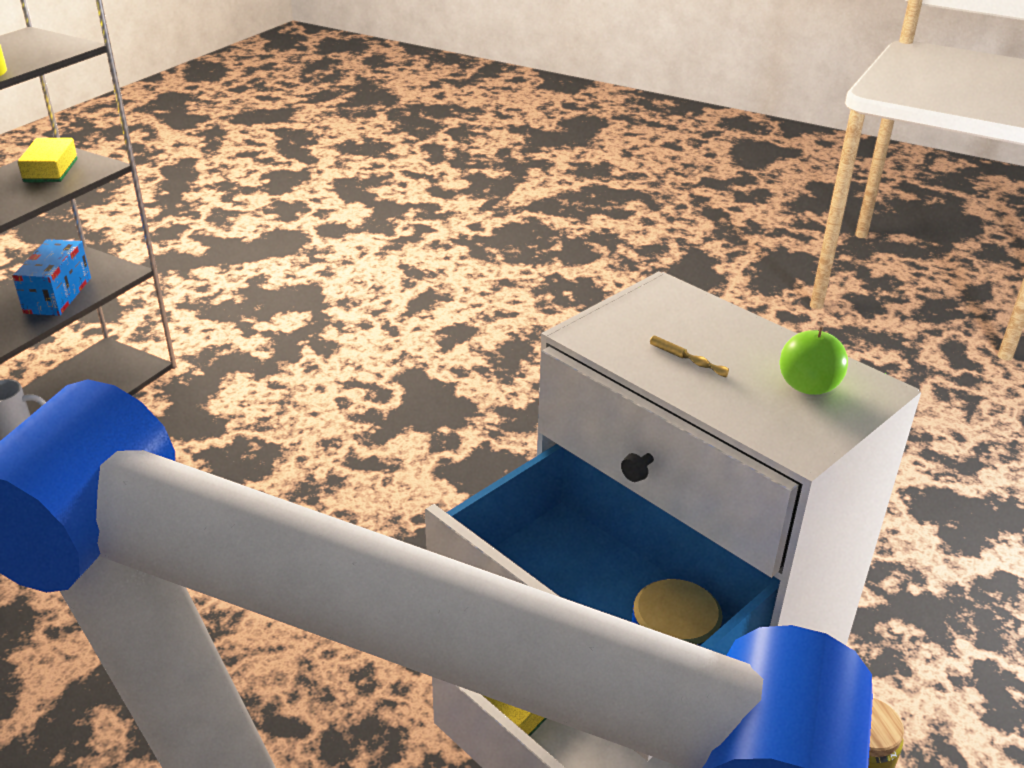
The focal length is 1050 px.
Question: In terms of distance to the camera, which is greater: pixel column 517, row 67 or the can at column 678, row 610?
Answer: Pixel column 517, row 67.

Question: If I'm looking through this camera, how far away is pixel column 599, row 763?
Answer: 117.1 cm.

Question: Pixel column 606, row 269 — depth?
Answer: 235.1 cm.

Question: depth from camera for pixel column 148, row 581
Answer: 77.2 cm.

